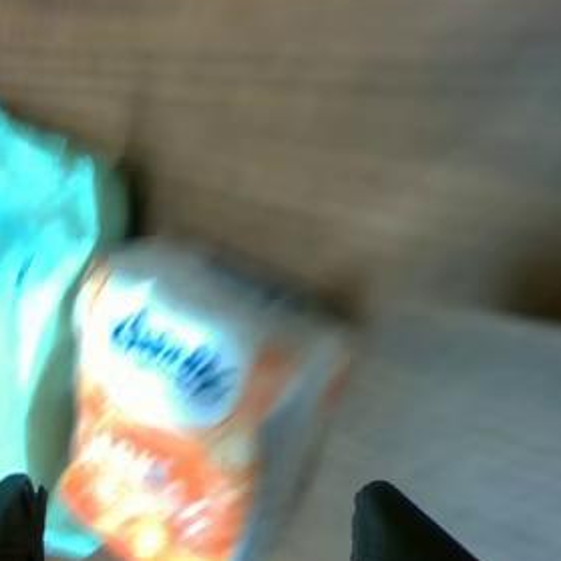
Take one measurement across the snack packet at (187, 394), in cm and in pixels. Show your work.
Real size ≈ 7.1 cm
Edge pixels: (111, 548), (247, 275)
Size in pixels = sqrt((247 - 111)^2 + (548 - 275)^2) = 305 px
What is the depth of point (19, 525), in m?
0.084
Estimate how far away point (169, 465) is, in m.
0.130
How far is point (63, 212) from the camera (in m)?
0.141
